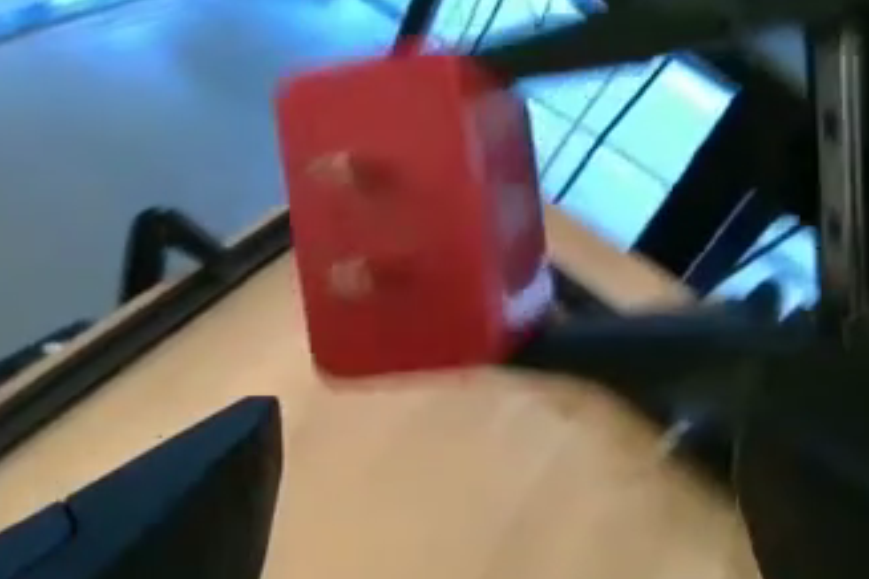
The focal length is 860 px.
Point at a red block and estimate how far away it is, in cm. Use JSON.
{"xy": [407, 155], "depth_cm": 14.7}
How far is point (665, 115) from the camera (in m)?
2.692
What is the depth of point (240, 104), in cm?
218.8
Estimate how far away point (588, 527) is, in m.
0.568
